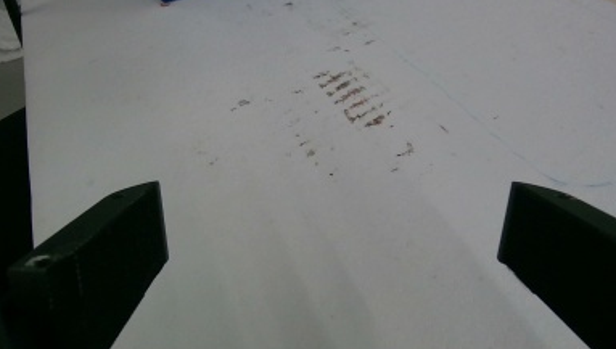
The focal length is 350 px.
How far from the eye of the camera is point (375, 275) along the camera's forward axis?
0.193m

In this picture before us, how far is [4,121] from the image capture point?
41.2cm

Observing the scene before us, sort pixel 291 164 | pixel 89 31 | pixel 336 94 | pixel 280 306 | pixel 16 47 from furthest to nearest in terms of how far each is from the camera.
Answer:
pixel 16 47, pixel 89 31, pixel 336 94, pixel 291 164, pixel 280 306

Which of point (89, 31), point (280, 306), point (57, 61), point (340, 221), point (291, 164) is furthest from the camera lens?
point (89, 31)

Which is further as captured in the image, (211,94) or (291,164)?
(211,94)

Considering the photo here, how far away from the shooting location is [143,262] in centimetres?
8.2

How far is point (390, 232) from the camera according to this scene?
0.207 meters

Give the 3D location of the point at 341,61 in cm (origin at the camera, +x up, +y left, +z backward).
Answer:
(9.6, -2.9, -29.8)

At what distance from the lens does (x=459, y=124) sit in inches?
9.84

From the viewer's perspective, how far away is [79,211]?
22.8 centimetres

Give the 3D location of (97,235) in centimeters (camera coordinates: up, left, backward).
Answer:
(-1.2, 4.1, -6.7)

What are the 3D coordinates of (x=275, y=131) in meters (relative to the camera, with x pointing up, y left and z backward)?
(0.032, 0.024, -0.258)

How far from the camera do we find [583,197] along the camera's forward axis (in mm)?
212

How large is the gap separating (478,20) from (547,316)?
0.846ft

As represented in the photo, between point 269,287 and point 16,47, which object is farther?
point 16,47

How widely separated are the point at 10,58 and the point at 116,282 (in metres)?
1.848

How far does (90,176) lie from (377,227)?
20.2 centimetres

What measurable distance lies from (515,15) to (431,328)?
11.58 inches

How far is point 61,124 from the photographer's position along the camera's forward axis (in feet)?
0.906

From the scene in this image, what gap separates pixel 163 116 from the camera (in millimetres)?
274

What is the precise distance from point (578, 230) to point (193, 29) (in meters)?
0.350

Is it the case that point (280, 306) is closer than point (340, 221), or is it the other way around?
point (280, 306)

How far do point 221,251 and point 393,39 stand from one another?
233 millimetres
